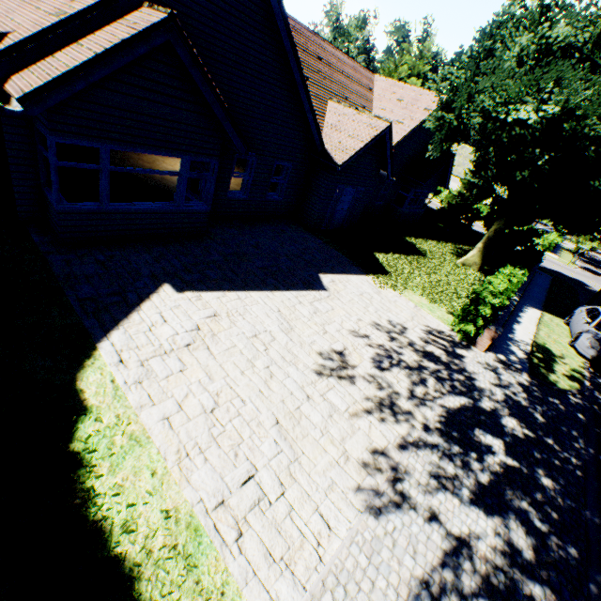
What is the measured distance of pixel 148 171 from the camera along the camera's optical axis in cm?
798

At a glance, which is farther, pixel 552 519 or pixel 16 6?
pixel 16 6

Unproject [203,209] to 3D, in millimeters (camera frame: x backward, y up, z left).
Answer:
(-9844, 2969, 3184)

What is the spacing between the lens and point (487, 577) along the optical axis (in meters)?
4.52

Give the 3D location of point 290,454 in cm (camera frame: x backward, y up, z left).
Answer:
(-512, -263, 17)

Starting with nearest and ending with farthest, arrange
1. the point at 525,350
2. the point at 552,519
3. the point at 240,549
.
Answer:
the point at 240,549
the point at 552,519
the point at 525,350

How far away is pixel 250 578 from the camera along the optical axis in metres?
3.68

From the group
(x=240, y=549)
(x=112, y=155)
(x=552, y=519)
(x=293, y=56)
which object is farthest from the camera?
(x=112, y=155)

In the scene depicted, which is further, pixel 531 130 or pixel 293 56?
pixel 531 130

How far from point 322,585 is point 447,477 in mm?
3180

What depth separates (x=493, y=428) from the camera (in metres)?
7.30

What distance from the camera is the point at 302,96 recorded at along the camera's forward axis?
427 inches

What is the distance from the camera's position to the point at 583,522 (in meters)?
5.95

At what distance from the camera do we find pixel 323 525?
4418 mm

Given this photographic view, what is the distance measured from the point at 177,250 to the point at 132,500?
271 inches

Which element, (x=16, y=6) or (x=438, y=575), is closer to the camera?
(x=438, y=575)

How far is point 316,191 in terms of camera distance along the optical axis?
14.1 metres

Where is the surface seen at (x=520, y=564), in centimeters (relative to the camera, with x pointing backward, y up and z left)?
(-483, -425, -354)

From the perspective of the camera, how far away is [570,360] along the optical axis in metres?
12.1

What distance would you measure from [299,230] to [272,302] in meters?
6.49

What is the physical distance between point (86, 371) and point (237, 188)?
1326 cm

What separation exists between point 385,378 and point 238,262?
5725 millimetres

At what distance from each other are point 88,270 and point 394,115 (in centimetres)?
1836
